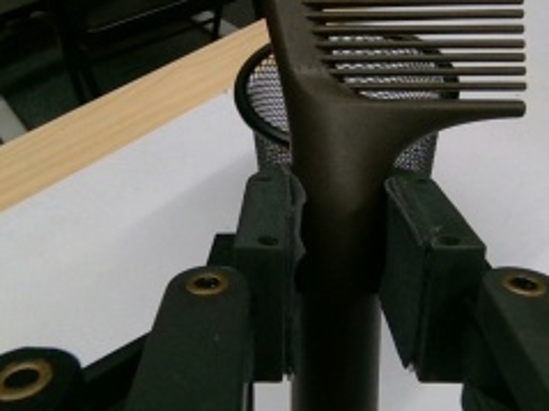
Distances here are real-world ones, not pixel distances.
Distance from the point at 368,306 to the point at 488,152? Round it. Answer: Around 0.24 meters.
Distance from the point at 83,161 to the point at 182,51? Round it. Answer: Around 1.40 meters.
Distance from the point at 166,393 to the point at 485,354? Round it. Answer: Around 0.05 meters.
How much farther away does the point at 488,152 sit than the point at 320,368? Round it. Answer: Around 0.20 meters.
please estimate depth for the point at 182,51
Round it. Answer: Around 1.68 meters.
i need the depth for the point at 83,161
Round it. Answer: Around 0.37 meters.
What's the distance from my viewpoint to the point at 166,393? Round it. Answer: Around 0.05 meters.
